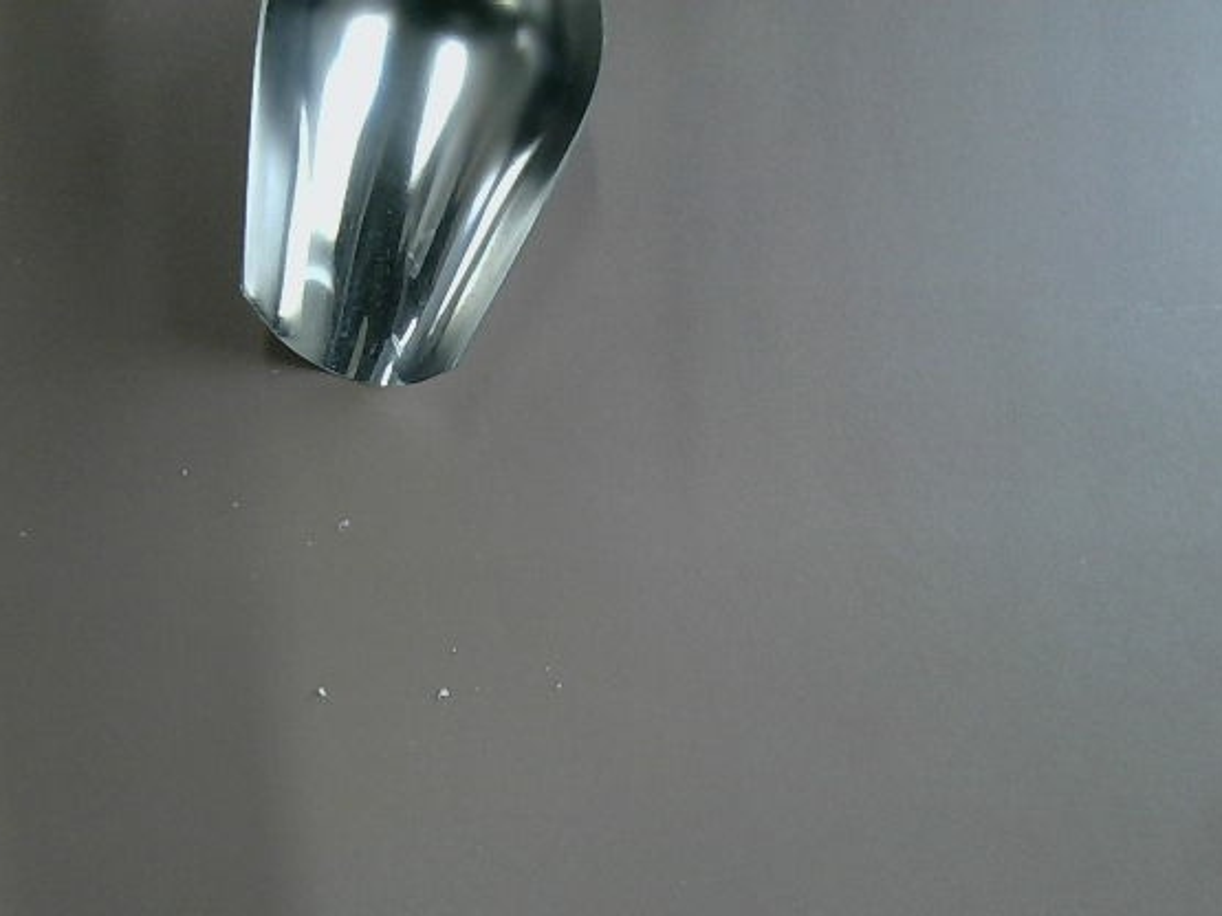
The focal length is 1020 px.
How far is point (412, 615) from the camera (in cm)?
33.0
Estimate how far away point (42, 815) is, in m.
0.325
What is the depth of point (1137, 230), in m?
0.340
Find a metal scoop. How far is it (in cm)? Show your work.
Position in the image: (412, 122)
Opposite edges: (250, 181), (547, 195)
Size in pixels = √((547 - 250)² + (195 - 181)²) = 297 px
Real size ≈ 8.6 cm
Distance from the camera = focal length · real size / size in pixels = 1020 · 8.6 / 297 = 29.5 cm
